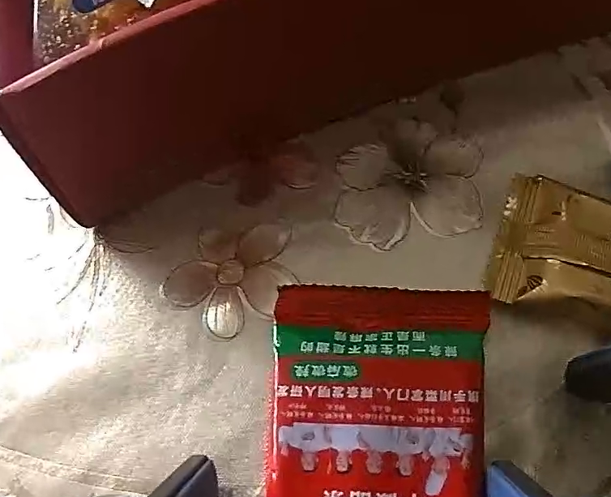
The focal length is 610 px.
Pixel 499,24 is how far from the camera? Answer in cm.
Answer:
around 19 cm
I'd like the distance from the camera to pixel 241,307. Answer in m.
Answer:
around 0.18 m
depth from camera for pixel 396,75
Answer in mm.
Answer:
around 198 mm
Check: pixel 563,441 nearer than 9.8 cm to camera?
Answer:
no
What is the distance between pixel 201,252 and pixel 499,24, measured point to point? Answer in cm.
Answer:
around 13 cm
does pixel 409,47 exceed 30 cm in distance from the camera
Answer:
no
